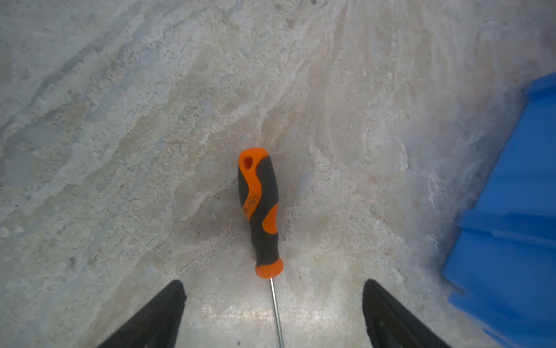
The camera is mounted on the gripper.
### What distance separates the spot at pixel [227, 150] from the camera (mm)? Roughly is fine. Reply in plain English.
The spot at pixel [227, 150] has a depth from the camera of 141 millimeters.

### What's the range from the camera to the spot at pixel [325, 249] (mm)? Roughly is fine. Reply in plain English.
Relative to the camera, the spot at pixel [325, 249] sits at a depth of 153 millimeters.

### Say the depth of the spot at pixel [230, 72]. (Unit: mm) Roughly is fine. Reply in plain English.
The spot at pixel [230, 72] is at a depth of 141 millimeters.

### how far away is the spot at pixel [222, 307] from the camera in this shot
(Unit: mm) Roughly is fine. Reply in plain English.
Seen from the camera, the spot at pixel [222, 307] lies at a depth of 140 millimeters.

### At what distance from the camera does the spot at pixel [321, 248] appear (mm)? Roughly is fine. Reply in plain English.
The camera sees the spot at pixel [321, 248] at a depth of 152 millimeters.

### What's the spatial distance between the spot at pixel [227, 150] and the spot at pixel [343, 213] (mm)? Roughly is fine. Reply in plain English.
The distance of the spot at pixel [227, 150] from the spot at pixel [343, 213] is about 101 millimeters.

### For this image, determine the depth of the spot at pixel [142, 70]. (Unit: mm) Roughly is fine. Reply in plain English.
The spot at pixel [142, 70] is at a depth of 131 millimeters.

### please estimate depth for the spot at pixel [343, 213]
(Unit: mm) Roughly is fine. Reply in plain English.
From where the picture was taken, the spot at pixel [343, 213] is about 155 millimeters away.

